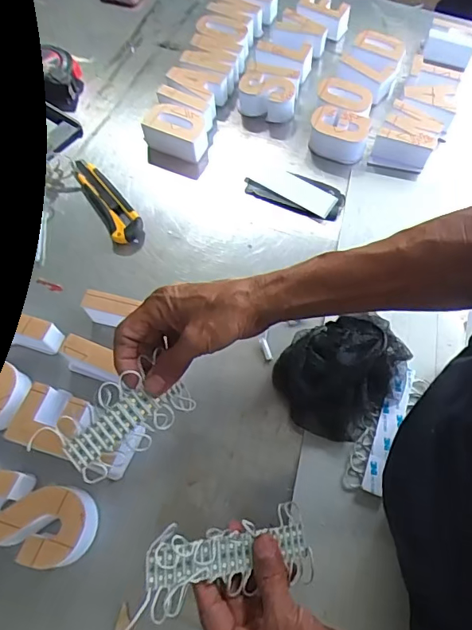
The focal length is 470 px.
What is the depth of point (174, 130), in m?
0.648
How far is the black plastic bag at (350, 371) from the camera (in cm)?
50.9
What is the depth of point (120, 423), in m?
0.380
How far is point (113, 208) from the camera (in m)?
0.613
